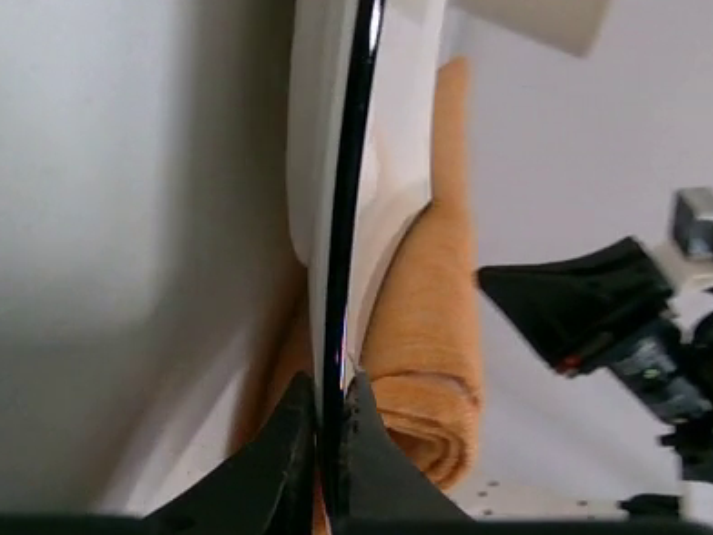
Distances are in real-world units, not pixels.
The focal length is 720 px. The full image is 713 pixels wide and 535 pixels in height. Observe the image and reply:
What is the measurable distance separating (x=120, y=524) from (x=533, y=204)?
956 millimetres

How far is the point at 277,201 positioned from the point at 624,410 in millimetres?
978

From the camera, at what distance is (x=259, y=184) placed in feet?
0.524

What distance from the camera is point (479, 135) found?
3.043 feet

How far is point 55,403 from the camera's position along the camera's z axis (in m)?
0.088

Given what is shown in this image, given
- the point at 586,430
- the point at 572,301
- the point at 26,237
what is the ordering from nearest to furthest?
the point at 26,237
the point at 572,301
the point at 586,430

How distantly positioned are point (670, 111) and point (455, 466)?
0.823 m

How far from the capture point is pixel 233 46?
0.387ft

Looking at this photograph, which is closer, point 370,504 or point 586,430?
point 370,504

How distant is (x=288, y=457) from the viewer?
96mm

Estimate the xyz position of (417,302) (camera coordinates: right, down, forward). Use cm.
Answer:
(1.7, 1.0, 19.4)

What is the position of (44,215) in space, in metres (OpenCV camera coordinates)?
(-0.033, -0.005, 0.075)

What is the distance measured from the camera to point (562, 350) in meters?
0.513

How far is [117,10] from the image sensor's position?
78 millimetres

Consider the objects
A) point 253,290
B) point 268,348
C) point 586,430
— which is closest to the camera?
point 253,290

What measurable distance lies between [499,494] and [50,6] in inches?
32.73

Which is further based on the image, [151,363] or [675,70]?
[675,70]

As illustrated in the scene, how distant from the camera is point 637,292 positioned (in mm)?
496

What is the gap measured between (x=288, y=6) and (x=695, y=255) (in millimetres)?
429

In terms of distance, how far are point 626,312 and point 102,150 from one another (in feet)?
1.551

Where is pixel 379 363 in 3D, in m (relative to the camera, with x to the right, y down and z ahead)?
(0.005, 0.023, 0.171)

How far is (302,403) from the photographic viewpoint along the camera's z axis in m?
0.122
